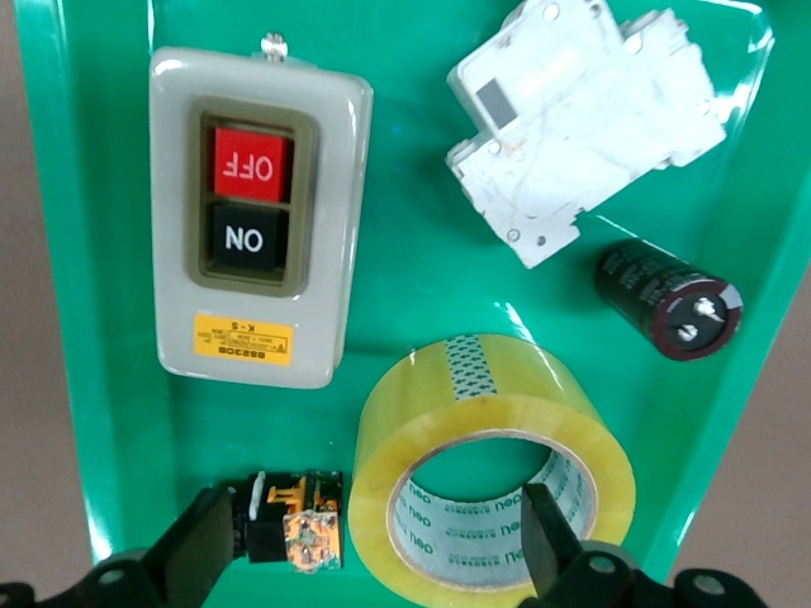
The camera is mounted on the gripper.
**If this picture were projected onto a translucent screen, which side would the dark capacitor be on for someone watching from behind it: right or left?**
Left

**If a loop walks image rows from top to bottom, which of the dark capacitor or the white plastic block at <584, 117> does it hit first?**
The white plastic block

**If this photo were turned upside down, which would then appear lower in it: the dark capacitor or the white plastic block at <584, 117>?**
The white plastic block

**Should a stitched panorama frame go on the right or left edge to reveal more space on the side of the gripper opposite the white plastic block at <584, 117>?**
Left

**If this picture were projected onto a screen, which side would the white plastic block at <584, 117> be on for the audience in front: right or left?**
Right

